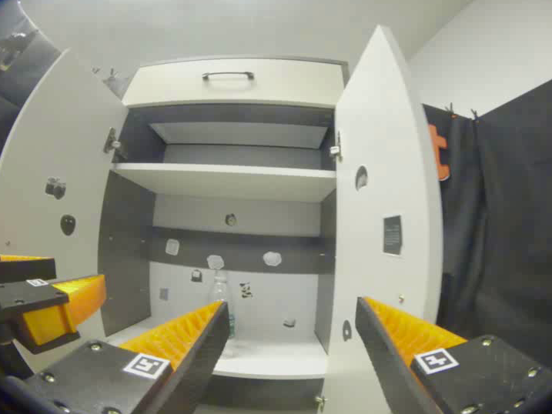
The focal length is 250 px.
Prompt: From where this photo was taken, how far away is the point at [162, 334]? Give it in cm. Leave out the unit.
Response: 9.6

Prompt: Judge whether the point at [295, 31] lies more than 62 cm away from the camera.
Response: yes

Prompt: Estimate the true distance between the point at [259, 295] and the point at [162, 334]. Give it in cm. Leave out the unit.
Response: 57.8

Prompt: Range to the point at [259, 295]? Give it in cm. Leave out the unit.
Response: 63.7

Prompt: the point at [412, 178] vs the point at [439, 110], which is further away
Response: point at [439, 110]

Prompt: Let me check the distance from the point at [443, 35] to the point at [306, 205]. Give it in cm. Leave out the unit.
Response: 196.1

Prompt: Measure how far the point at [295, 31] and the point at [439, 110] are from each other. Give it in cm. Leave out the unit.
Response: 133.0

